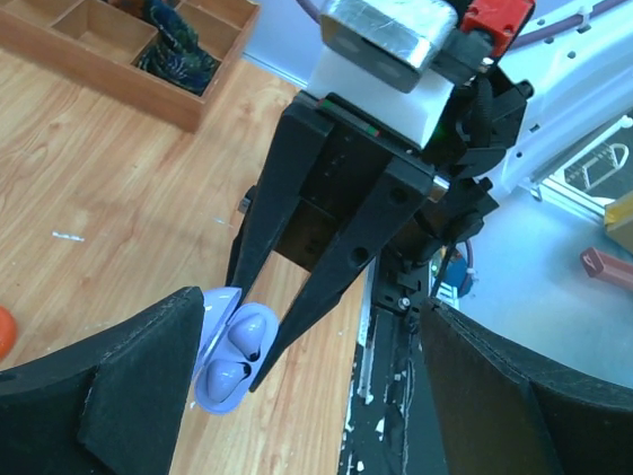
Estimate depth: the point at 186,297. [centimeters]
Approx. 13.1 cm.
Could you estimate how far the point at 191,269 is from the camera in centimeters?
Approx. 42.4 cm.
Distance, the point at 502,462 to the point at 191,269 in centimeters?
Approx. 37.7 cm.
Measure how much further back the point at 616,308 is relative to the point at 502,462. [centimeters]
Approx. 61.2 cm.
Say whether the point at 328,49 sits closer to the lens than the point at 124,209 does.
Yep.
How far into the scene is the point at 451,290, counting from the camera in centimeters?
Approx. 56.0 cm.
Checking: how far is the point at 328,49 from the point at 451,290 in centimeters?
Approx. 43.6 cm.
